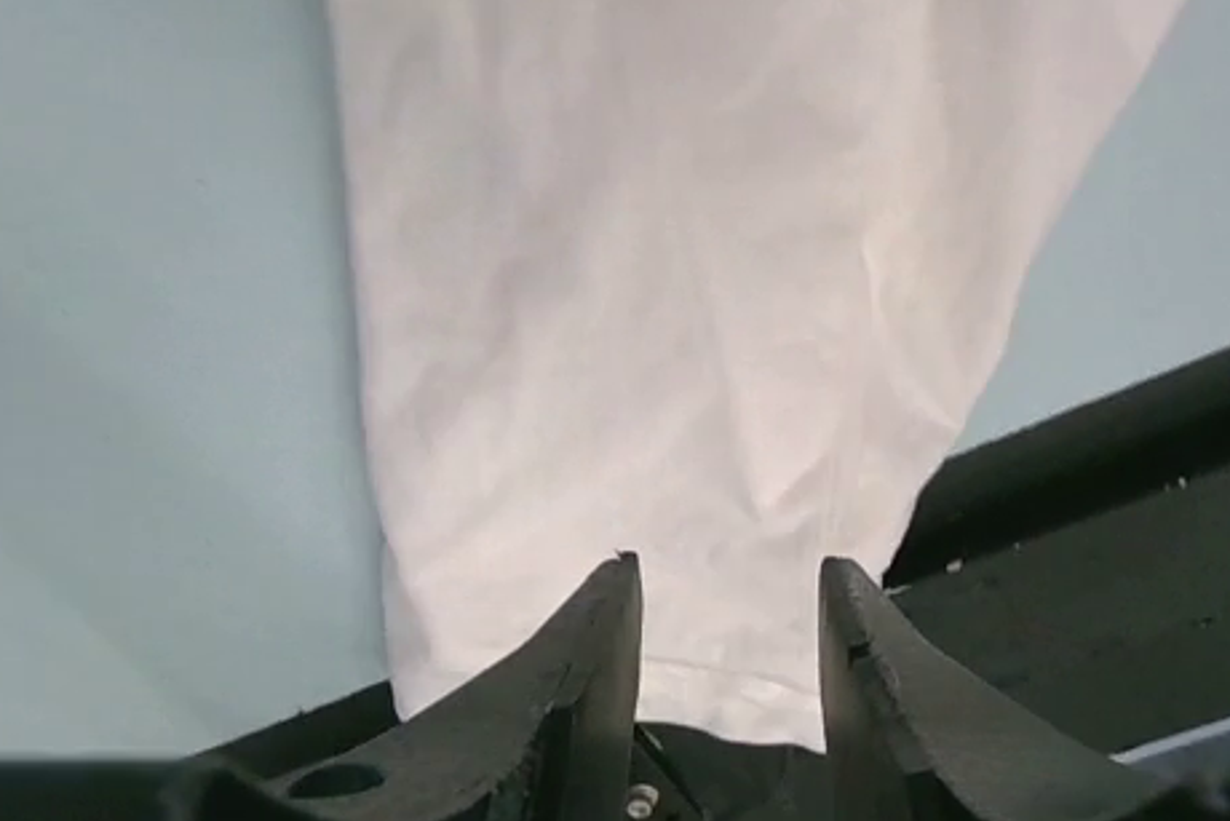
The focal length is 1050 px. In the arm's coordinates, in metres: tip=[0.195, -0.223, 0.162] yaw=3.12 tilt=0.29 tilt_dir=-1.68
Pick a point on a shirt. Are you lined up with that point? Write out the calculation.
Shirt: pixel (731, 207)
Going straight down, the gripper lands at: (715, 215)
Error right in the image ≈ 0.004 m
Error up in the image ≈ 0.002 m
Image right, in the arm's axes = (cos(yaw), sin(yaw)) = (cos(3.12), sin(3.12)) = (-1.000, 0.022)
Image up, in the arm's axes = (-sin(yaw), cos(yaw)) = (-0.022, -1.000)
Move = error right × image right + error up × image up = 0.004 × (-1.000, 0.022) + 0.002 × (-0.022, -1.000) = (-0.004, -0.002) m
Target = tip + move = (0.195, -0.223) + (-0.004, -0.002) = (0.191, -0.225) m
Distance to move = √((-0.004)² + (-0.002)²) = 0.004 m
Lined up (within 0.02 m)? 0.004 < 0.02, so yes
